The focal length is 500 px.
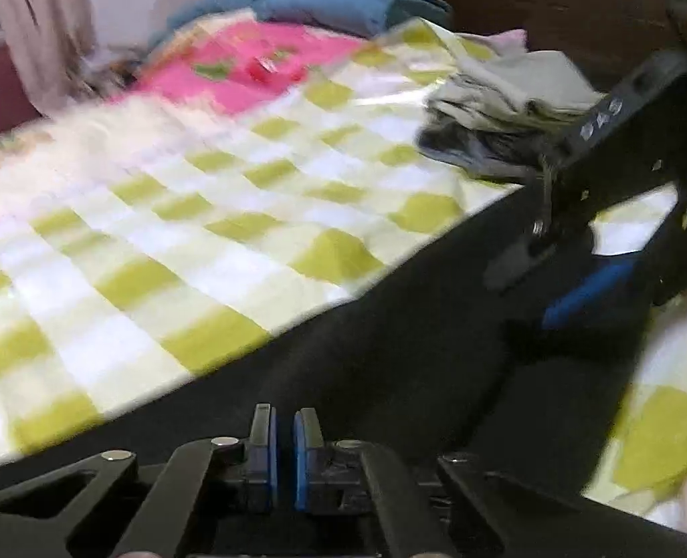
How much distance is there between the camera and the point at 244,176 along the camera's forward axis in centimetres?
54.2

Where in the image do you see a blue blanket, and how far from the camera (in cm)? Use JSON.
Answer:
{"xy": [340, 2], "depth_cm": 77.1}

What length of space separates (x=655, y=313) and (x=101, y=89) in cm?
203.1

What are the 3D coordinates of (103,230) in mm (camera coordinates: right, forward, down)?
(-232, 445, -50)

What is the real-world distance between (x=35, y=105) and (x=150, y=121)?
4.426 ft

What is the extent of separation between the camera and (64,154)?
2.238 feet

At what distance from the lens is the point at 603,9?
2.244ft

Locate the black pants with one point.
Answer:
(401, 346)

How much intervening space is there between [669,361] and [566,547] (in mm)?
214

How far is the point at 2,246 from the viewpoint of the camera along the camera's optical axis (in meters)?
0.432

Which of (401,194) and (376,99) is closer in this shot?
(401,194)

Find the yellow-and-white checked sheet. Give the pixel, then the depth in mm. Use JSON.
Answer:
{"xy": [120, 266], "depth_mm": 377}

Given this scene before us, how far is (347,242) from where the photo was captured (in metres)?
0.365

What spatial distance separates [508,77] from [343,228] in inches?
11.91

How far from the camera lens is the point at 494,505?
0.074 meters

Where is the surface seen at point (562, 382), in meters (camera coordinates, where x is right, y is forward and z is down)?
(0.107, 0.223, 0.049)

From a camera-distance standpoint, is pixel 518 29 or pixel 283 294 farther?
pixel 518 29

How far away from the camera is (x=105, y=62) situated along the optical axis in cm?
175.5

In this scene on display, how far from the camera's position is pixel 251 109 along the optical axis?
28.43 inches

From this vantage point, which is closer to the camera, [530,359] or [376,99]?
[530,359]
